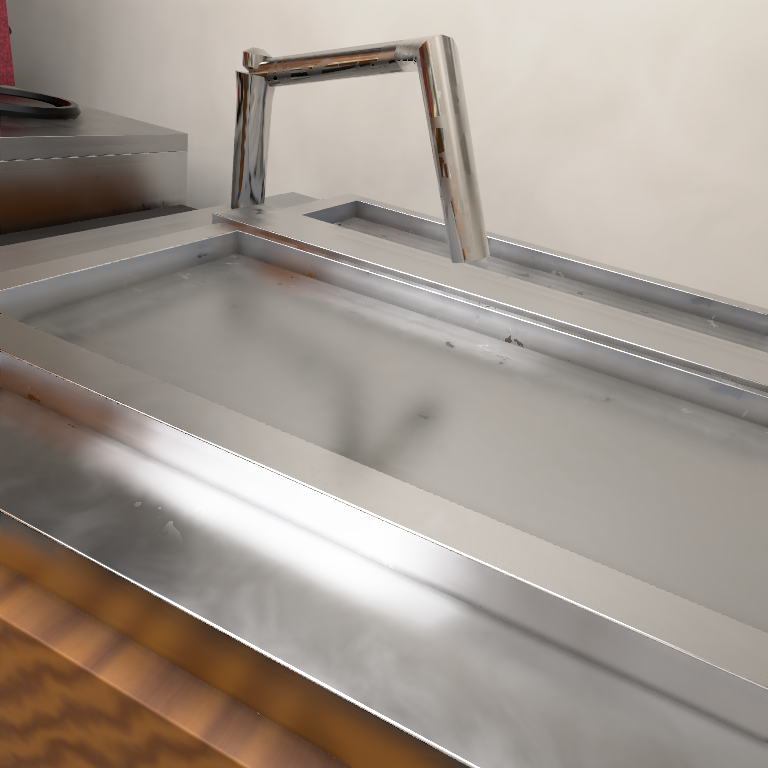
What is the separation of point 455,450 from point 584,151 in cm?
101.5

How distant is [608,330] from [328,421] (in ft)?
1.51

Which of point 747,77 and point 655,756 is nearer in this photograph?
point 655,756

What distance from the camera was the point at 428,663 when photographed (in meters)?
0.36

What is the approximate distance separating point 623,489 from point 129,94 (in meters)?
1.80

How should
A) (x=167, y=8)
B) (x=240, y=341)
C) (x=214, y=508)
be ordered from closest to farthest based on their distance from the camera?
(x=214, y=508)
(x=240, y=341)
(x=167, y=8)

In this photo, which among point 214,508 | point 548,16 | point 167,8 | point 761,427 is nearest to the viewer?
point 214,508

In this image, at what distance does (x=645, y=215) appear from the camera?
1306mm

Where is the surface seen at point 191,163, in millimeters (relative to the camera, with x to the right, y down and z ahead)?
(-574, -657, 1724)

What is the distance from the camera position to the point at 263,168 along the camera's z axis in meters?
1.19

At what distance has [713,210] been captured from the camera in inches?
49.27

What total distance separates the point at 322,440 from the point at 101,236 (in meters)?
0.62

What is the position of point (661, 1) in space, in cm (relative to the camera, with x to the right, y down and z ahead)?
(55.3, -76.2, 115.3)

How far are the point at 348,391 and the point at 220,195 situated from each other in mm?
1309

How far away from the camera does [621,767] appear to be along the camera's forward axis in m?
0.32

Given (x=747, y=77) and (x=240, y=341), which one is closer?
(x=240, y=341)

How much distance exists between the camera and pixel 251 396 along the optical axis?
59.2 centimetres

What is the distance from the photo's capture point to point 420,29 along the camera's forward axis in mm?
1343

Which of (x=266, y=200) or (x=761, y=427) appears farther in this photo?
(x=266, y=200)

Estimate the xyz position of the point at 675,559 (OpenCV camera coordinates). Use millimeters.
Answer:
(246, 148, 489)

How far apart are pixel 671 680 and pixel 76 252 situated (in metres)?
0.88

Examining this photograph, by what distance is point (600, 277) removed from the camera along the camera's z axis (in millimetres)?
1199

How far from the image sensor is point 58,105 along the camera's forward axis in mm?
1371
